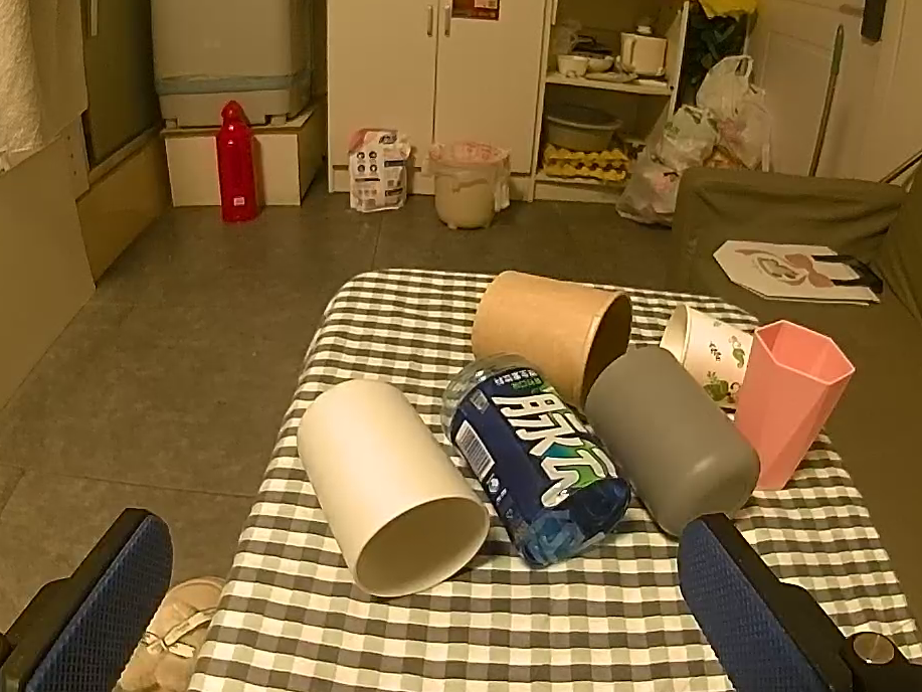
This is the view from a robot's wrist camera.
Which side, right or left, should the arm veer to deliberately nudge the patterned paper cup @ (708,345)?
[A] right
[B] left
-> A
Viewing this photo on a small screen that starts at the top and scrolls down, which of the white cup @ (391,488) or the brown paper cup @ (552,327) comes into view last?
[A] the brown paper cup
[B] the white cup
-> B
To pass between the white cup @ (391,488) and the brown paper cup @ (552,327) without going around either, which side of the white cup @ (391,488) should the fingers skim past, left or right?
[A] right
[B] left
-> A
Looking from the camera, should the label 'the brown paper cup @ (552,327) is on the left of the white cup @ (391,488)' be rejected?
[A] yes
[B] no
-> A
